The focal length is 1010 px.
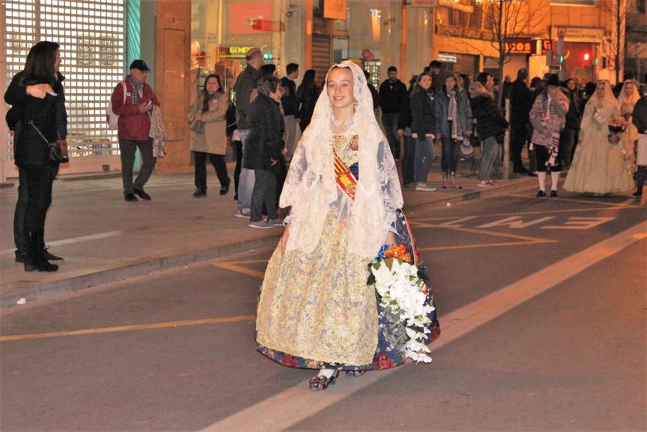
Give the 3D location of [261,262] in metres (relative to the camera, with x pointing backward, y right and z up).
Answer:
(-10.30, -0.63, -0.47)

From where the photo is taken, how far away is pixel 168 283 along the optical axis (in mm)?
9188

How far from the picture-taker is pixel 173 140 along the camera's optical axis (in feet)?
60.5

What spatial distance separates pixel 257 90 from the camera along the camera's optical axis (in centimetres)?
1183

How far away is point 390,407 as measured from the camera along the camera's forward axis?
552 cm

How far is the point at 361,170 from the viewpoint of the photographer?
591 cm

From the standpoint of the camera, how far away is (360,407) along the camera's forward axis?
5.52 metres

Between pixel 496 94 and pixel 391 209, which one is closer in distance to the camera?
pixel 391 209

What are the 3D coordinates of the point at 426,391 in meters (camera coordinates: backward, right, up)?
(-5.83, 0.59, -1.01)

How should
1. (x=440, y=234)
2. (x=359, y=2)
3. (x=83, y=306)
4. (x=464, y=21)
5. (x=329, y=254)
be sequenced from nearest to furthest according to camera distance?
1. (x=329, y=254)
2. (x=83, y=306)
3. (x=440, y=234)
4. (x=359, y=2)
5. (x=464, y=21)

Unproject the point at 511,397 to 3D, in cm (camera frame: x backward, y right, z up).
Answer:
(-571, 106, -102)

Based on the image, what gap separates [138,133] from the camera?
14.1m

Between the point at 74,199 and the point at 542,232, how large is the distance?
21.4 ft

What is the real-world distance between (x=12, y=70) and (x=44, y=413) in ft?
38.7

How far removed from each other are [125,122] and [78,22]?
401cm

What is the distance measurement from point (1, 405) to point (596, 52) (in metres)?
40.6

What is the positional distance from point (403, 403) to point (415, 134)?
36.2 feet

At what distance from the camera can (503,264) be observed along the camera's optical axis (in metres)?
10.1

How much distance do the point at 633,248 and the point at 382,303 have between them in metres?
6.28

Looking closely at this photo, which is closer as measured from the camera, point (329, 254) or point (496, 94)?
point (329, 254)

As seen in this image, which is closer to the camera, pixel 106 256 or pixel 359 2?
pixel 106 256

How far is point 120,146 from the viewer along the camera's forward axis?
46.9 feet

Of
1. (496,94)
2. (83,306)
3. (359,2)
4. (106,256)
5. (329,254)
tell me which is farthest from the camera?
(359,2)
